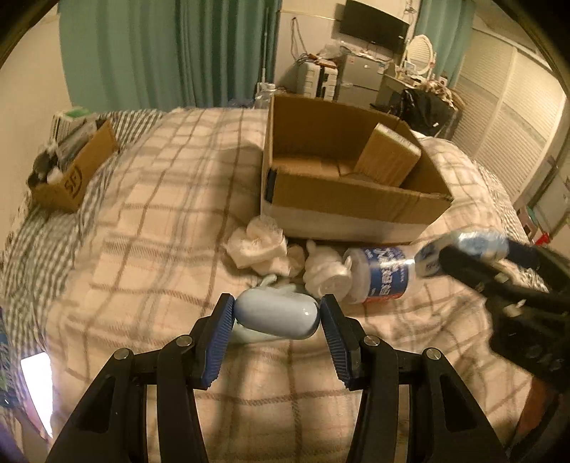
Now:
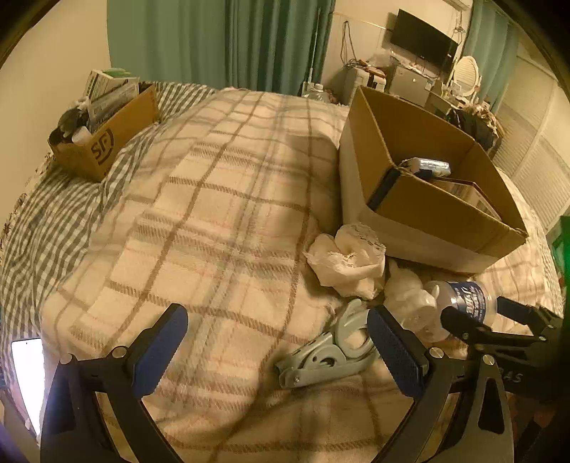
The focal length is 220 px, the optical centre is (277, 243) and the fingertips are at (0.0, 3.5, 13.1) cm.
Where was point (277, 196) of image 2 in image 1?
[203, 205]
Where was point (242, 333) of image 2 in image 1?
[176, 304]
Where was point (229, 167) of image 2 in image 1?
[168, 189]
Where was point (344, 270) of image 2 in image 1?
[249, 252]
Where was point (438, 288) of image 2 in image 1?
[349, 258]
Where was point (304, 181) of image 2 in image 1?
[226, 188]
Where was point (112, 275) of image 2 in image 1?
[93, 280]
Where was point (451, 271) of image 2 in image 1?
[377, 243]
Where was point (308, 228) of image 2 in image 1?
[226, 226]
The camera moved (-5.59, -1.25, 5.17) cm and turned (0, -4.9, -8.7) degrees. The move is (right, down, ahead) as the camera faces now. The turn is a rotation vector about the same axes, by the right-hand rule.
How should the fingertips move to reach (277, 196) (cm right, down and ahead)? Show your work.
Match in image 1: (203, 205)
Lens distortion: too large to triangulate
Estimated depth ≈ 19.0 cm
Right of the camera = (x - centre x) · depth / focal length = (277 - 277) · 19.0 / 220 = 0.0 cm
Down from the camera = (y - centre y) · depth / focal length = (196 - 243) · 19.0 / 220 = -4.1 cm
Offset = (right, down, depth) - fingertips = (0.0, -4.1, 19.0) - (0.0, 3.5, 13.1) = (0.0, -7.6, 5.9) cm
Would the fingertips close on that exact spot? no
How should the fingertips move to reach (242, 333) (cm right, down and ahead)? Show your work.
Match in image 1: (176, 304)
Lens distortion: too large to triangulate
Estimated depth ≈ 12.4 cm
Right of the camera ≈ -2.2 cm
Down from the camera ≈ 5.4 cm
Offset = (right, down, depth) - fingertips = (-2.2, 5.4, 12.4) - (0.0, 3.5, 13.1) = (-2.2, 1.9, -0.7) cm
Would the fingertips close on that exact spot? maybe
